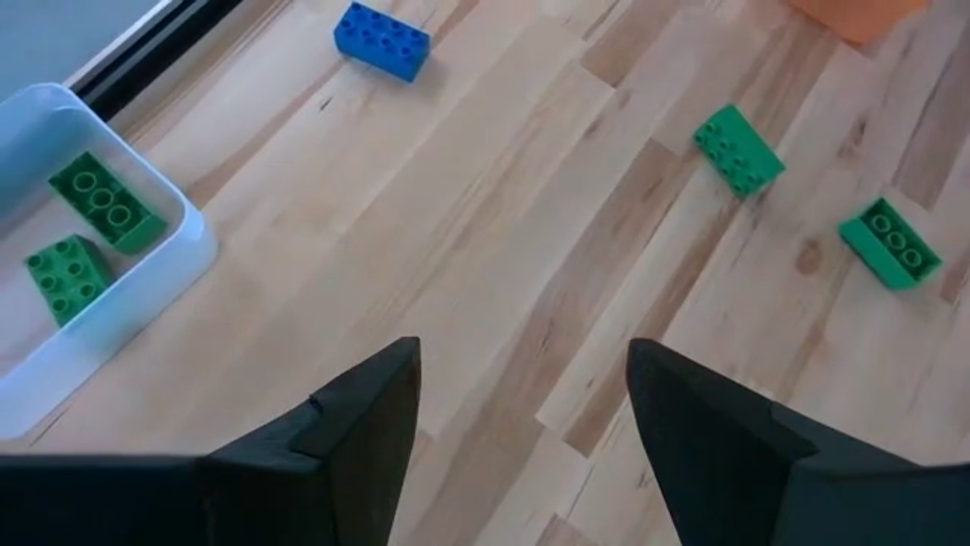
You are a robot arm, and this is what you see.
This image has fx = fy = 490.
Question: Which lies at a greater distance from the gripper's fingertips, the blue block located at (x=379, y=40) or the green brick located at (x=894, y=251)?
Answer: the green brick

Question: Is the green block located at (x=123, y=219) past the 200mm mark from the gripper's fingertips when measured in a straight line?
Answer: yes

